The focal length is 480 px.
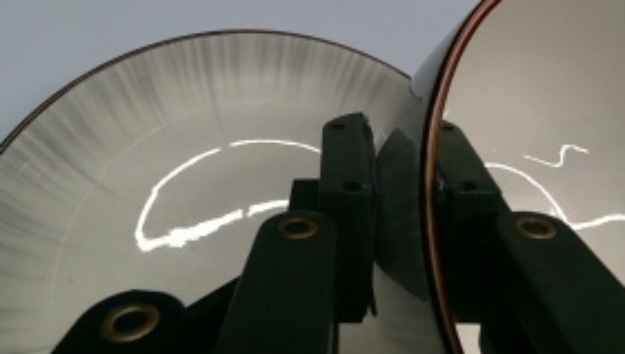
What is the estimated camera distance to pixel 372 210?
8.3 cm

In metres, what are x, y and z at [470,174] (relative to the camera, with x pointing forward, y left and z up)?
(0.082, -0.028, 0.000)

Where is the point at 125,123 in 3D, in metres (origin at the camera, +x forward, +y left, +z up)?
(0.166, 0.061, 0.018)

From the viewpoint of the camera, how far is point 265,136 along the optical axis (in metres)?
0.19

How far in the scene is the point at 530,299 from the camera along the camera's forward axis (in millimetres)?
61

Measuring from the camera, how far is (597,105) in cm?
15.4

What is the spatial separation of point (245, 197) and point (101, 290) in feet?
0.18

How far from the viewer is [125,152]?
0.17 m

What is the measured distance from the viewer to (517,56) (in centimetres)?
13.9

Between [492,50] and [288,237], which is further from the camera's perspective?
[492,50]

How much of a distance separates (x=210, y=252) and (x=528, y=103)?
0.386 ft

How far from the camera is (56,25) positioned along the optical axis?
0.19 metres

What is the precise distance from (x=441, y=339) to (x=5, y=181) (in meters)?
0.12

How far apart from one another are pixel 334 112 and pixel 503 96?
0.07 m

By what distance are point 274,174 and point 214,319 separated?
0.377ft

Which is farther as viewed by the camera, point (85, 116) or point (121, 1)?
point (121, 1)

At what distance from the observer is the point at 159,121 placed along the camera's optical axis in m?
0.17

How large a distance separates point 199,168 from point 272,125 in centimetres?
3.3

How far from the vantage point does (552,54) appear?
0.14m

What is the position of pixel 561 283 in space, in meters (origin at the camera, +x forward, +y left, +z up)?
(0.060, -0.032, -0.014)

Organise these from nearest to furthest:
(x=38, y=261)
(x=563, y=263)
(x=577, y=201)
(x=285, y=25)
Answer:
(x=563, y=263) → (x=38, y=261) → (x=577, y=201) → (x=285, y=25)

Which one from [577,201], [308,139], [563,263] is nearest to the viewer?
[563,263]

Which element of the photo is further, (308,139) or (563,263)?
(308,139)
